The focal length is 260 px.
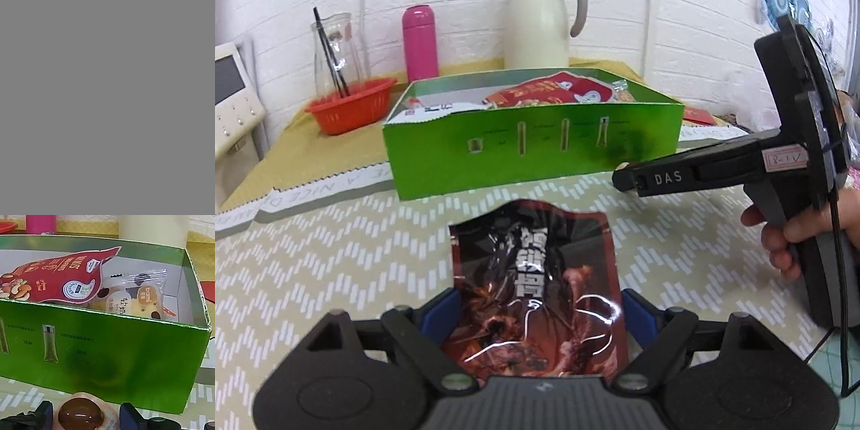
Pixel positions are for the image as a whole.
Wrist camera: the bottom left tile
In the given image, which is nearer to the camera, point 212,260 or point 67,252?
point 67,252

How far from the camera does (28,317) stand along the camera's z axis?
0.15 meters

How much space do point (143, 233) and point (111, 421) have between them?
36.9 centimetres

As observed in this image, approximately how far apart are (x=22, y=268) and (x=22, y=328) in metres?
0.12

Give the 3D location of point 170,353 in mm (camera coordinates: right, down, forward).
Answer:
(36, 17, 146)

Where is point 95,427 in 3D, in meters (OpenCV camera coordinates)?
(-0.007, 0.060, 0.140)

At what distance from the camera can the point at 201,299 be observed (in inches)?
6.75

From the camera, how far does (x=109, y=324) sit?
145 millimetres

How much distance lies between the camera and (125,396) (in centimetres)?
17.1

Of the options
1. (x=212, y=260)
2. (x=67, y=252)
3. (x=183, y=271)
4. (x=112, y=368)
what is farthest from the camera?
(x=212, y=260)

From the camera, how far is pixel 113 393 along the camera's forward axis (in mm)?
171

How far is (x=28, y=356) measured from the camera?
0.17m

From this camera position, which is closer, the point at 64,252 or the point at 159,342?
the point at 159,342

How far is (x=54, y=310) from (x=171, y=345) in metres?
0.07

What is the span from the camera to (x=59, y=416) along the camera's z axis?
0.463ft

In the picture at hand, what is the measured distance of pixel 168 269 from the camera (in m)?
0.33

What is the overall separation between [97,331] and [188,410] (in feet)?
0.30
